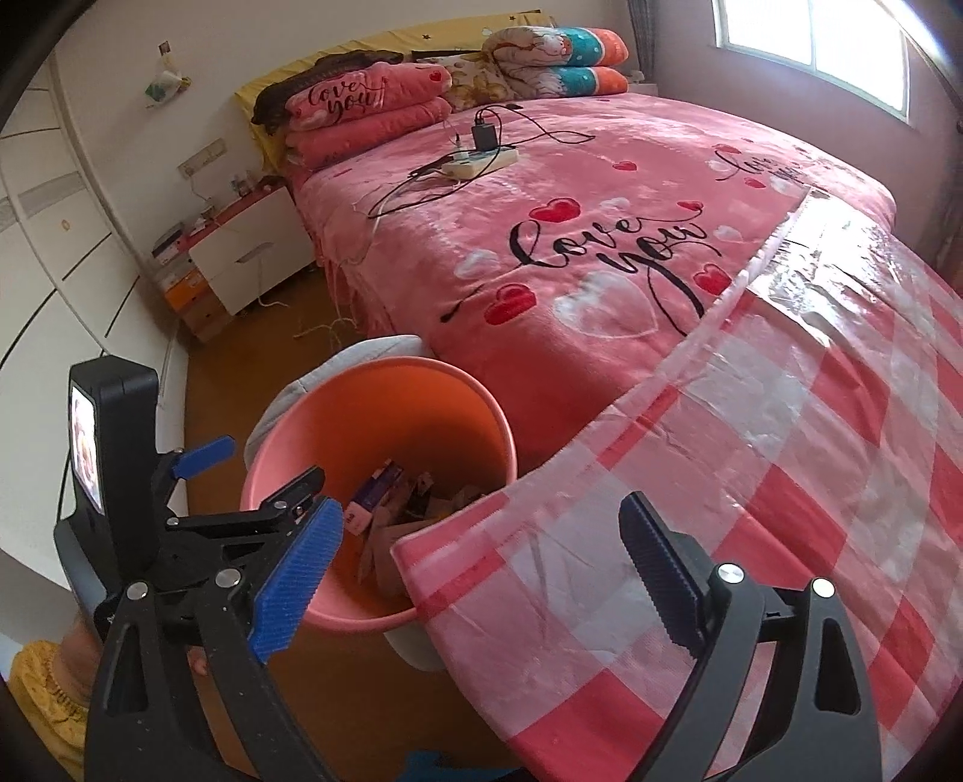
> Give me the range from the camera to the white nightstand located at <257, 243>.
The camera is 48.2 inches from the white nightstand located at <257, 243>.
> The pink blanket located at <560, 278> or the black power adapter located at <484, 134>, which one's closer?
The pink blanket is nearer the lens.
